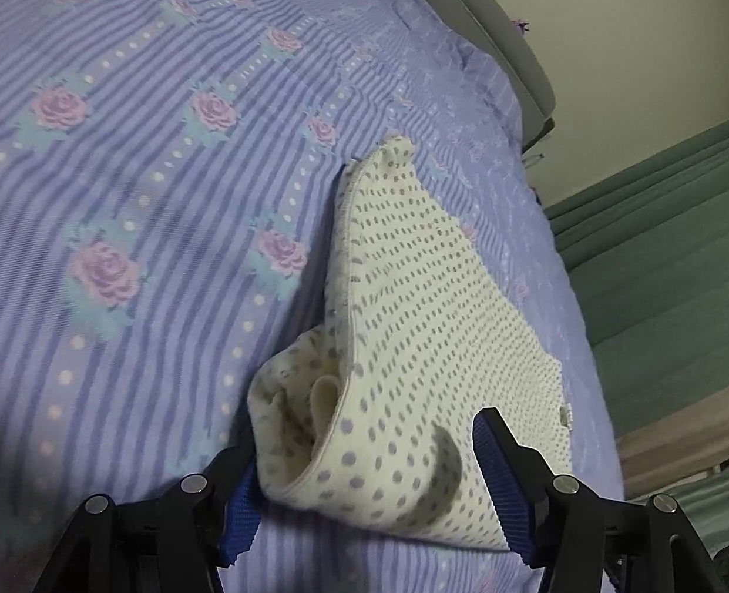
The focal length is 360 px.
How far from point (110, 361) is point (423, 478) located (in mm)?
95

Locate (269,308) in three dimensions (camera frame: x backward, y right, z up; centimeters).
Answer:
(-11.8, -3.2, -0.4)

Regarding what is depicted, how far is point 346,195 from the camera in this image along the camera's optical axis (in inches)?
6.03

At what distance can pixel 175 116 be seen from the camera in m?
0.111

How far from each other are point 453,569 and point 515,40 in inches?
76.33

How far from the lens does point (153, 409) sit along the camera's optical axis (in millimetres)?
80

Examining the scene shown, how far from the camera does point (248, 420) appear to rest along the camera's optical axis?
99mm

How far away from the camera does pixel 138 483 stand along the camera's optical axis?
68 millimetres

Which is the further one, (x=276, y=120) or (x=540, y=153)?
(x=540, y=153)

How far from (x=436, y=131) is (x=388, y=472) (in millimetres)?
324

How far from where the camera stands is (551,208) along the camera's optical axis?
6.953 feet

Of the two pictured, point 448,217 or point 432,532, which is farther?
point 448,217

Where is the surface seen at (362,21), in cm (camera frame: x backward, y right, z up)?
(-36.9, -0.8, 35.6)

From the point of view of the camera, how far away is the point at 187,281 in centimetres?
9.9

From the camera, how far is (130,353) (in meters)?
0.079

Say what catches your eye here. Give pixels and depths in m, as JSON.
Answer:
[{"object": "folded garment", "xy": [433, 346], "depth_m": 0.151}, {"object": "bedspread", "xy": [110, 170], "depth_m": 0.088}]

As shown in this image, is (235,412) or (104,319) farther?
(235,412)

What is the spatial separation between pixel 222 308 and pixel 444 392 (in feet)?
0.295
